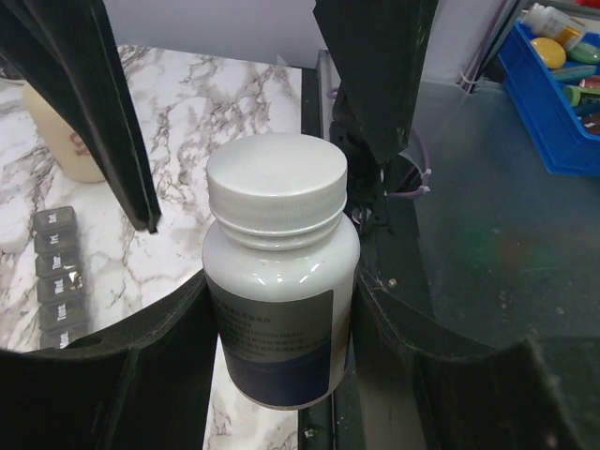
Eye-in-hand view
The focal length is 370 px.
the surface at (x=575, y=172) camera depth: 61 cm
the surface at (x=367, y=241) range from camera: 47 cm
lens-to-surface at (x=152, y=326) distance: 9 cm
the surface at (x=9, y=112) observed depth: 50 cm
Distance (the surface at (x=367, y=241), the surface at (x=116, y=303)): 30 cm
